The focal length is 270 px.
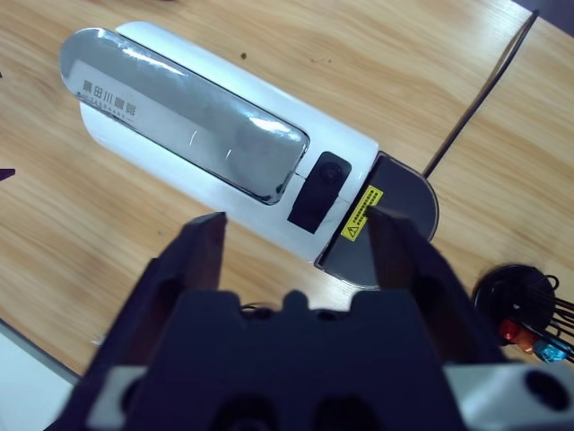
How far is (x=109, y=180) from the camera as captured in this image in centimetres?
40.4

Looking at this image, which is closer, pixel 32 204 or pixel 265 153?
pixel 265 153

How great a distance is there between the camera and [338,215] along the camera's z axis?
16.2 cm

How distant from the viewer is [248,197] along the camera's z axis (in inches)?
6.68

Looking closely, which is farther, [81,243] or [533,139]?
[81,243]

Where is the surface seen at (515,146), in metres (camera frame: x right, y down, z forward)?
(0.297, -0.110, 0.354)

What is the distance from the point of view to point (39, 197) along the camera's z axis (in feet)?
1.364

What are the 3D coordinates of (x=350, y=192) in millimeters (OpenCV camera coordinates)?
(33, -21, 159)

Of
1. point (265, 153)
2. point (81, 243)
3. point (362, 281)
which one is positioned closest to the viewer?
point (265, 153)

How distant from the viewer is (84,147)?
406 millimetres

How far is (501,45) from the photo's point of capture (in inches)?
13.77

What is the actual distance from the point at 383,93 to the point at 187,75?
291 millimetres

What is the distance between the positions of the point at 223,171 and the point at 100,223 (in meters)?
0.353

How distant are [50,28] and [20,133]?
0.577ft

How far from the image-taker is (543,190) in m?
0.354

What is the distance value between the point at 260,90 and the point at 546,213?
41.4cm

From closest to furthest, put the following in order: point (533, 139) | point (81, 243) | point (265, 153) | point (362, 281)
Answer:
point (265, 153), point (362, 281), point (533, 139), point (81, 243)

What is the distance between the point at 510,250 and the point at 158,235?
0.504m

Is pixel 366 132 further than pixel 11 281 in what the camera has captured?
No

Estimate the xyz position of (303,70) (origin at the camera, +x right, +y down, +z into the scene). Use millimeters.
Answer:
(13, -222, 375)

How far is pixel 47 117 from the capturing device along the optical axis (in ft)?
1.342

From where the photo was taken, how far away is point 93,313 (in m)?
0.417

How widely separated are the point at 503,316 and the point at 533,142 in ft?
0.776
